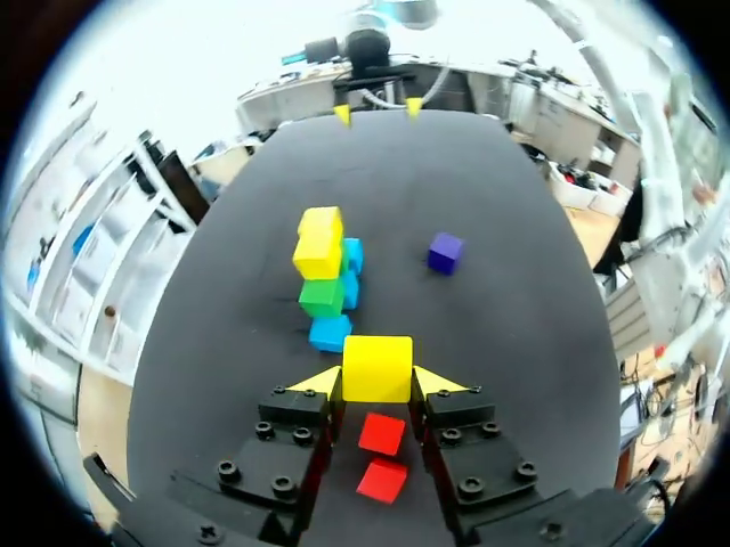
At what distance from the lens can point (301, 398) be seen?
0.260 feet

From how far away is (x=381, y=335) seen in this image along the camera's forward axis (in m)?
0.23

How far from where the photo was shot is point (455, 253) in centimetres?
24.4

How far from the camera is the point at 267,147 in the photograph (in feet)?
1.76

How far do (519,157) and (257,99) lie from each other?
313.0cm

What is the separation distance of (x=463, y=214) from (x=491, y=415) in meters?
0.30

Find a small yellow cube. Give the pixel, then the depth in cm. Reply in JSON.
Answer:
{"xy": [376, 367], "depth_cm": 10.8}

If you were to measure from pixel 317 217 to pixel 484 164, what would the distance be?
1.176 feet

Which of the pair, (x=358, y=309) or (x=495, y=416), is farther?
(x=358, y=309)

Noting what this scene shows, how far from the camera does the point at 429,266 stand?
0.27 metres

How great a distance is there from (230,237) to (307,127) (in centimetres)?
45.0

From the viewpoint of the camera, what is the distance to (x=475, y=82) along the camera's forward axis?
178.4 centimetres

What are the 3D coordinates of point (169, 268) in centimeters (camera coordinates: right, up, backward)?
(-137.7, 6.8, -116.1)

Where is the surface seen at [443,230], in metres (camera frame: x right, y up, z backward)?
(0.088, 0.063, -0.304)

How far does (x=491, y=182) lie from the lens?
35.8cm

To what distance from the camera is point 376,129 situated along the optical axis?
0.51m

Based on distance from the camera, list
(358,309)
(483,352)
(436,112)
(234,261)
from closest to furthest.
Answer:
(483,352)
(358,309)
(234,261)
(436,112)

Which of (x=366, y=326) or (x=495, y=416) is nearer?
(x=495, y=416)
